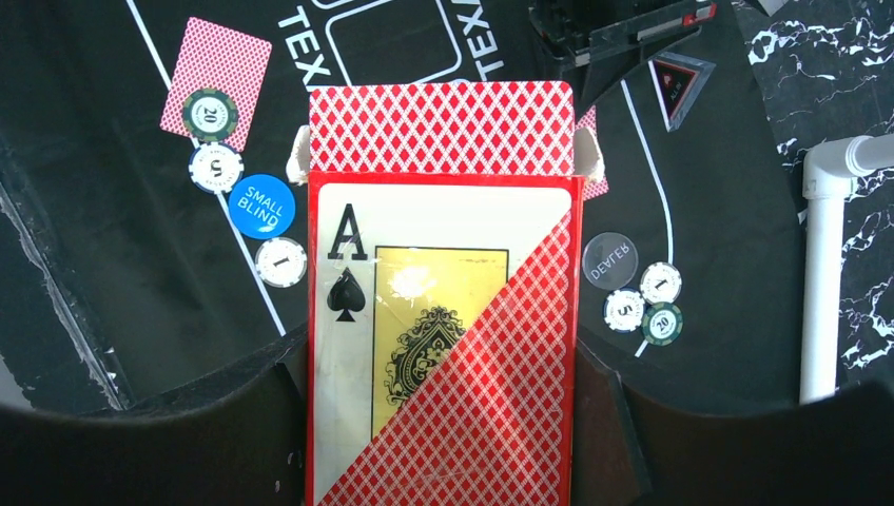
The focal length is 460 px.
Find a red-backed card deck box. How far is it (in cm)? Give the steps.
Location: (448, 187)
Edges: (310, 293), (576, 295)
Size in pixels = √((576 - 310)² + (295 - 293)²) = 266 px
Real size ≈ 6.2 cm
Depth = focal length × real size / size in pixels = 460 × 6.2 / 266 = 10.7 cm
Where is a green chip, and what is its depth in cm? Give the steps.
Location: (209, 105)
Edges: (182, 114), (237, 114)
Size in pixels = 237 - 182 = 55 px
Real size ≈ 4.0 cm
Depth = focal length × real size / size in pixels = 460 × 4.0 / 55 = 33.5 cm
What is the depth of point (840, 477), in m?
0.030
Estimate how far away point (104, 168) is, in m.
0.340
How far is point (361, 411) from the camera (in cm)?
10.7
